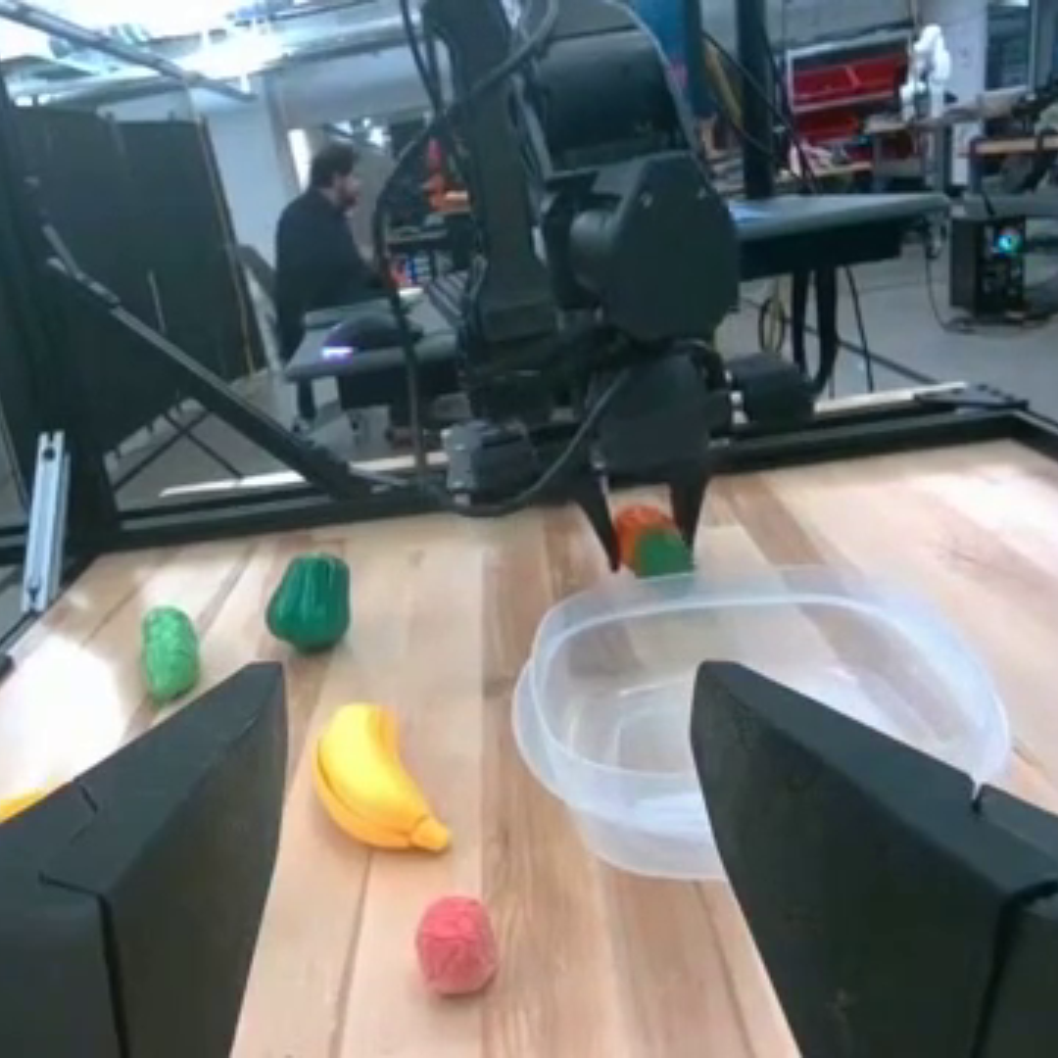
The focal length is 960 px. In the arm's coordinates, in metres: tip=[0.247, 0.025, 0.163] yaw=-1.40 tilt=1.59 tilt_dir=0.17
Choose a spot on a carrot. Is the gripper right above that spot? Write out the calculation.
Carrot: pixel (648, 542)
Where the gripper would land: below the image
Error right in the image: about 0.109 m
Error up in the image: about 0.412 m
Image right, in the arm's axes = (cos(yaw), sin(yaw)) = (cos(-1.40), sin(-1.40)) = (0.170, -0.985)
Image up, in the arm's axes = (-sin(yaw), cos(yaw)) = (0.985, 0.170)
Move = error right * image right + error up * image up = 0.109 * (0.170, -0.985) + 0.412 * (0.985, 0.170) = (0.424, -0.037) m
Goal = tip + move = (0.247, 0.025) + (0.424, -0.037) = (0.671, -0.012) m
Distance to move = sqrt(0.424^2 + (-0.037)^2) = 0.426 m
Lined up (within 0.02 m)? 0.426 >= 0.02, so no
